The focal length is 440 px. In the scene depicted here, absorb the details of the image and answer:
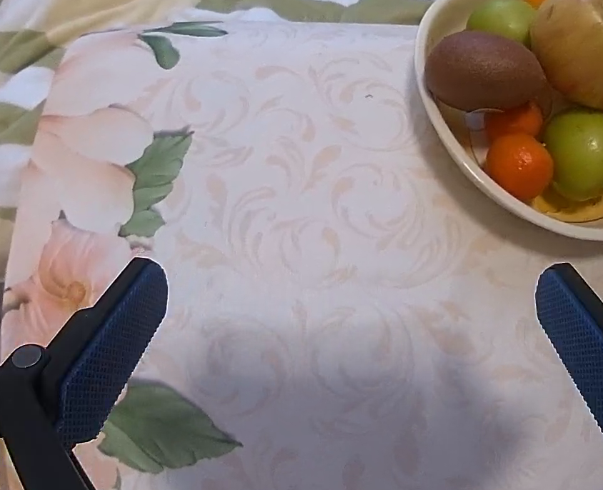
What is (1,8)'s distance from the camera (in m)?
0.488

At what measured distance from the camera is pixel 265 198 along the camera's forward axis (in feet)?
0.762

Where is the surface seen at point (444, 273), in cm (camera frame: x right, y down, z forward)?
(7.3, 1.7, 22.2)

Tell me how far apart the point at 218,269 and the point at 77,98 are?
5.75 inches

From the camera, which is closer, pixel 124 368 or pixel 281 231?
pixel 124 368

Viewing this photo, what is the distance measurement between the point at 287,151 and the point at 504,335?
0.154 meters

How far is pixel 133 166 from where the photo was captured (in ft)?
0.771

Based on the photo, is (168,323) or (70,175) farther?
(70,175)

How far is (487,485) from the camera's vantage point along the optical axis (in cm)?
18.7

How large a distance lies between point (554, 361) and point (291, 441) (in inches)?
5.57

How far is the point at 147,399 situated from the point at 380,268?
13.5 centimetres

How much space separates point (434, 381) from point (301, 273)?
85mm

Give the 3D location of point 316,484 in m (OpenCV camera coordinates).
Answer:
(0.004, 0.117, 0.189)

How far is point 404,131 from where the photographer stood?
0.247 meters

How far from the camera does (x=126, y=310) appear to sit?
0.322ft

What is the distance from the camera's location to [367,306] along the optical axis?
0.709 feet

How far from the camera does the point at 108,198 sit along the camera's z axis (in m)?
0.228

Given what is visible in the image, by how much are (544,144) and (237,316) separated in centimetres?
18.6

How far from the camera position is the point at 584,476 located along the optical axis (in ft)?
0.605

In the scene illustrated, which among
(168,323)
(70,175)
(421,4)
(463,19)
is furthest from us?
(421,4)

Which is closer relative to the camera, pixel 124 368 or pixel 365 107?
pixel 124 368

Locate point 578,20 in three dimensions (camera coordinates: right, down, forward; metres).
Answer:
(0.133, -0.102, 0.160)

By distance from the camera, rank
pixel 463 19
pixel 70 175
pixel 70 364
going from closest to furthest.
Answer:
1. pixel 70 364
2. pixel 70 175
3. pixel 463 19
